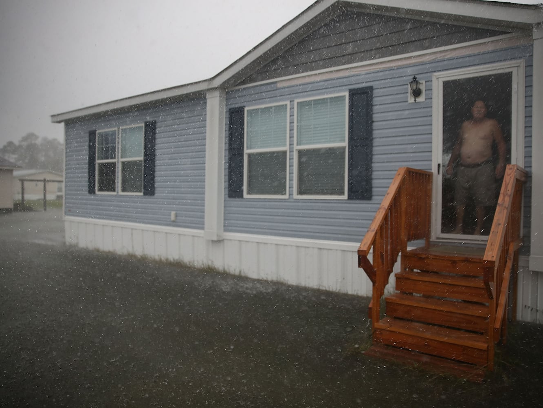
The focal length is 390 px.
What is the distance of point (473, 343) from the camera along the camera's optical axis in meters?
3.09

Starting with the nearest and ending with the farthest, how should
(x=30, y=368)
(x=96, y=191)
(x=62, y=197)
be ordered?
(x=30, y=368) → (x=96, y=191) → (x=62, y=197)

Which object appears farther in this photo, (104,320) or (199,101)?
(199,101)

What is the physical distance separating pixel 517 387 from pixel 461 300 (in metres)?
0.96

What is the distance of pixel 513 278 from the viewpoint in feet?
14.2

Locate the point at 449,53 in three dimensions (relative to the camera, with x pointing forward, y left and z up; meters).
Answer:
(4.87, -2.27, 1.92)

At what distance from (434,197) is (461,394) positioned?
260 centimetres

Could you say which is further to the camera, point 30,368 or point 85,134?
point 85,134

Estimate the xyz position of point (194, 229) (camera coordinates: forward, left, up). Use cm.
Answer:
(757, 150, -51)

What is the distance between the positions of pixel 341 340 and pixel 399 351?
0.61 meters

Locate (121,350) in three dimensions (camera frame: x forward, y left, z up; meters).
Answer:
(3.59, 1.38, -1.35)

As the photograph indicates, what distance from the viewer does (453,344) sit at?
3173 millimetres

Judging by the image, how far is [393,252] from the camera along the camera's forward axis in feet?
12.6

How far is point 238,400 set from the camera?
8.98 feet

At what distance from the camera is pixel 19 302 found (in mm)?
5037

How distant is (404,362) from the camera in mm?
3282

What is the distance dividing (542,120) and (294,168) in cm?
328

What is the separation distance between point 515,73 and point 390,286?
3.00m

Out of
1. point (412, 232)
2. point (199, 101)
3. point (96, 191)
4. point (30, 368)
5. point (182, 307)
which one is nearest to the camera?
point (30, 368)

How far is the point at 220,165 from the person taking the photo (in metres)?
7.01

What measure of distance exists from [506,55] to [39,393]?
223 inches

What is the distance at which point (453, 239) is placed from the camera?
4.76 meters

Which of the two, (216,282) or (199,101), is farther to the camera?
(199,101)
